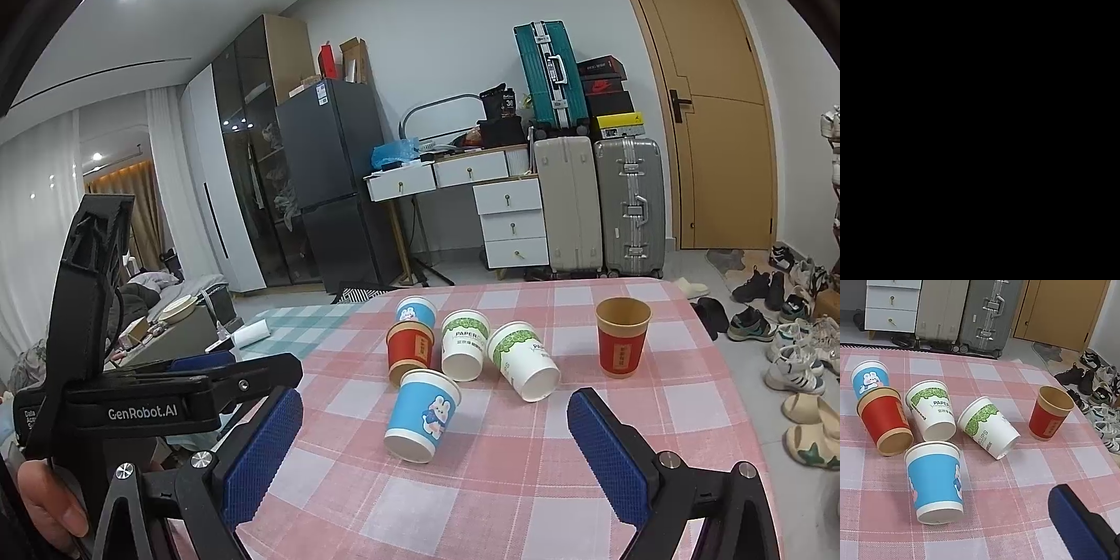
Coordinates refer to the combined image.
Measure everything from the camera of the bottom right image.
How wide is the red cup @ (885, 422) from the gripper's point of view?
About 6.5 cm.

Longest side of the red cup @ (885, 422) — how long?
About 10.8 cm.

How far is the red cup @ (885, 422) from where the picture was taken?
About 36.8 cm.

